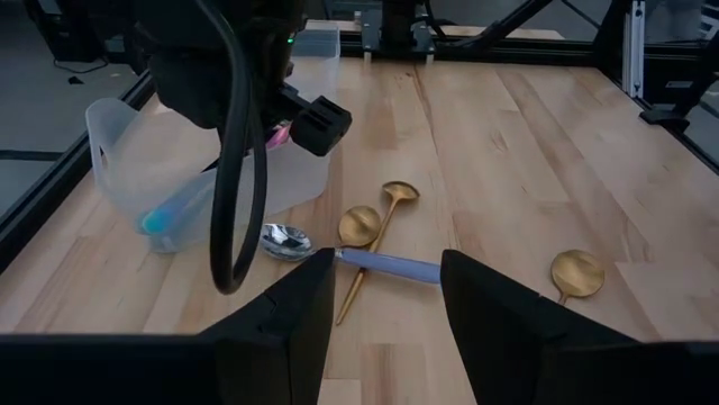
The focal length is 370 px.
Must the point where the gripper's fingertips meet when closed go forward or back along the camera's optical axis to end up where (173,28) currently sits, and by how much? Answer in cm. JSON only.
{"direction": "forward", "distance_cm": 7.1}

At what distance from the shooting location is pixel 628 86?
58.2cm

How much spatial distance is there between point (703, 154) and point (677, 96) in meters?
0.293

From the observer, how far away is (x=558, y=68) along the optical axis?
644 millimetres

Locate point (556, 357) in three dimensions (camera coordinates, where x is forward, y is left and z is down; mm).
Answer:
(56, -30, 23)

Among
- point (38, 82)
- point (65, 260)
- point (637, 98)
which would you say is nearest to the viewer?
point (65, 260)

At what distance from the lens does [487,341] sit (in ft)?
0.256

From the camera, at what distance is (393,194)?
1.214 feet

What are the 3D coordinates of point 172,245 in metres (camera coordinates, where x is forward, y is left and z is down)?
(0.314, 0.165, 0.034)

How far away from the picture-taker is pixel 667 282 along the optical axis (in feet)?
1.040

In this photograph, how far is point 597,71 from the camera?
642mm

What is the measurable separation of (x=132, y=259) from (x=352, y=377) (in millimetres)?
213

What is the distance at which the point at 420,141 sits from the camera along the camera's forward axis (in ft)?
1.501

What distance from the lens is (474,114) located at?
513 mm

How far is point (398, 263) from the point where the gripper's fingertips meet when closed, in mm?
192

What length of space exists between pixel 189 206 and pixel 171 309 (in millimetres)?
86

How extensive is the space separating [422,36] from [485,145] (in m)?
0.297

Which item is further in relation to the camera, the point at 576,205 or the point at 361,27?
the point at 361,27

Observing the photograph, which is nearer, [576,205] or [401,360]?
[401,360]

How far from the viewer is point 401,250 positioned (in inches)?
13.03

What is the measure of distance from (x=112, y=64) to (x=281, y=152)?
286.3 cm

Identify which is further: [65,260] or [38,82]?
[38,82]

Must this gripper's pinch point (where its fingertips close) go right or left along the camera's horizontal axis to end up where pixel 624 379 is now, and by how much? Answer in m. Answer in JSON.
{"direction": "right", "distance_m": 0.022}

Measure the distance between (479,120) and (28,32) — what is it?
3.787 m

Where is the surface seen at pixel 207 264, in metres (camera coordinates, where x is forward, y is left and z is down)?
(0.309, 0.132, 0.050)

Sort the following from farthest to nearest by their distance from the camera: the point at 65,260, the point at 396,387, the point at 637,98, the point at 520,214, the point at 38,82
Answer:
the point at 38,82 → the point at 637,98 → the point at 520,214 → the point at 65,260 → the point at 396,387

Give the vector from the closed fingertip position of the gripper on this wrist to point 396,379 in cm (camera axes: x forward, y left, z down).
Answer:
(13.9, -1.3, 10.0)
